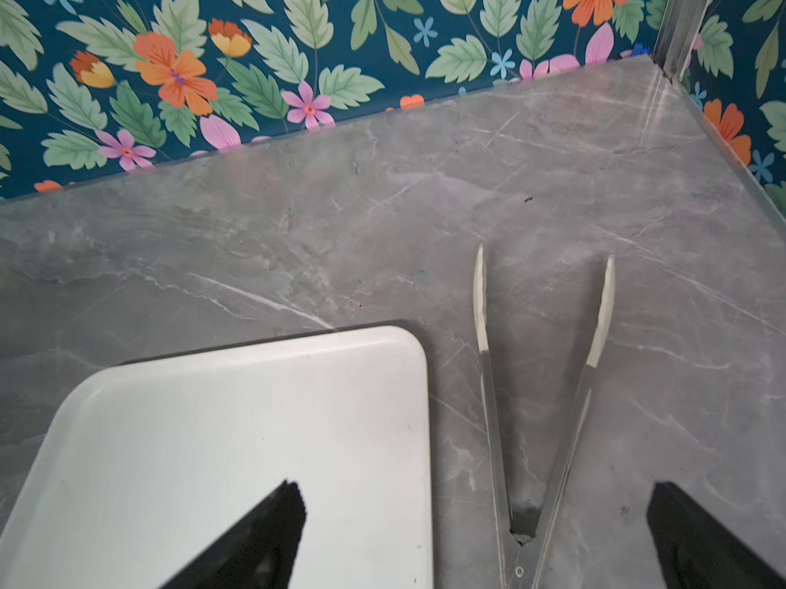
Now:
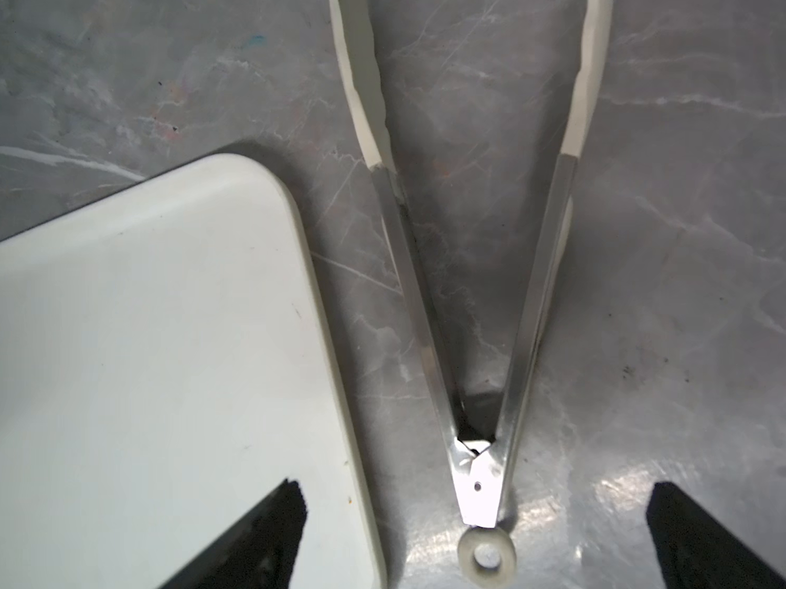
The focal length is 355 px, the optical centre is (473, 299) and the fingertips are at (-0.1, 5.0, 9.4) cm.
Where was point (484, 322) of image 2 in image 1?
[530, 457]
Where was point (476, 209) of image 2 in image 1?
[533, 384]
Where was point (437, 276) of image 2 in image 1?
[503, 421]
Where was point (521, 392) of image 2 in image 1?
[554, 506]
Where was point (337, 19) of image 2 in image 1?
[479, 269]
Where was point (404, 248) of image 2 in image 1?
[493, 399]
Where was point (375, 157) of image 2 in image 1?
[485, 345]
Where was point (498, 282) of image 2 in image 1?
[541, 432]
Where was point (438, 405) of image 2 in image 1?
[499, 504]
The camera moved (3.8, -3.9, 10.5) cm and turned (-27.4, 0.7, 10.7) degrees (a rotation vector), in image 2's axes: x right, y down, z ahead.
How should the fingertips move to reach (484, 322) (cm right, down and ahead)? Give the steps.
Same point in image 1: (530, 457)
Lens distortion: small, but non-square pixels can throw off triangulation
Depth ≈ 15.7 cm
Right of the camera = (x - centre x) * depth / focal length = (484 - 473) * 15.7 / 355 = 0.5 cm
Down from the camera = (y - centre y) * depth / focal length = (322 - 299) * 15.7 / 355 = 1.0 cm
Offset = (right, down, depth) - fingertips = (0.5, 1.0, 15.7) - (-0.1, 5.0, 9.4) = (0.6, -4.0, 6.3) cm
Is that point where the fingertips would close? no
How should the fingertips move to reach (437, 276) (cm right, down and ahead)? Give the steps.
Same point in image 1: (503, 421)
Lens distortion: small
Without the rotation = (503, 421) rotated by (27.4, -0.7, -10.7) degrees = (503, 240)
Shift in x = 503 - 437 = 66 px
Pixels from centre = 503 - 473 = 30 px
Depth = (focal length * move right - pixels from centre * move ahead) / shift = (355 * 3.8 - 30 * 10.5) / 66 = (1349 - 315) / 66 = 1034 / 66 = 15.7 cm
Right of the camera = (x - centre x) * depth / focal length = (437 - 473) * 15.7 / 355 = -1.6 cm
Down from the camera = (y - centre y) * depth / focal length = (276 - 299) * 15.7 / 355 = -1.0 cm
Offset = (right, down, depth) - fingertips = (-1.6, -1.0, 15.7) - (-0.1, 5.0, 9.4) = (-1.5, -6.0, 6.3) cm
Is that point where the fingertips would close? no
